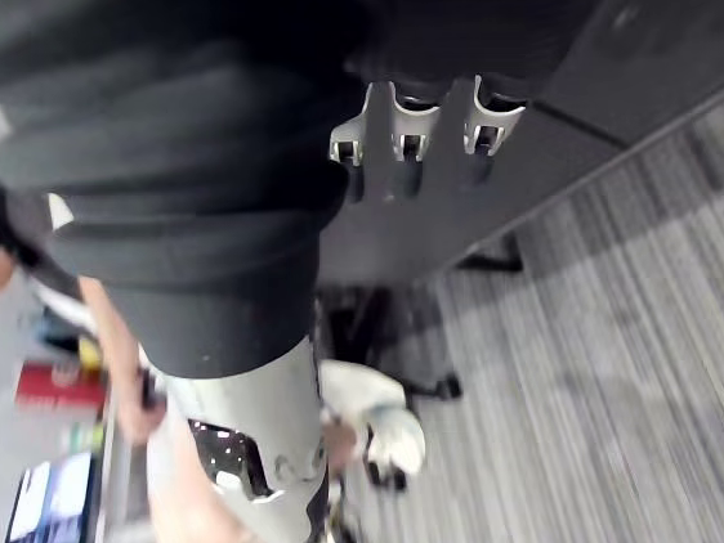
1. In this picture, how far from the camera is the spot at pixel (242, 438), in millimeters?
111 mm
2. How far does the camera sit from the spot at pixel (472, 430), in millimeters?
872 mm
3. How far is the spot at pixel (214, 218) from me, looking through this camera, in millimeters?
69 mm
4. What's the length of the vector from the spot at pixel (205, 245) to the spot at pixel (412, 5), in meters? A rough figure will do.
0.05 m
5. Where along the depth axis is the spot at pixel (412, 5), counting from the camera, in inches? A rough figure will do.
2 in
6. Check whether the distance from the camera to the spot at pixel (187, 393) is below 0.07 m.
No
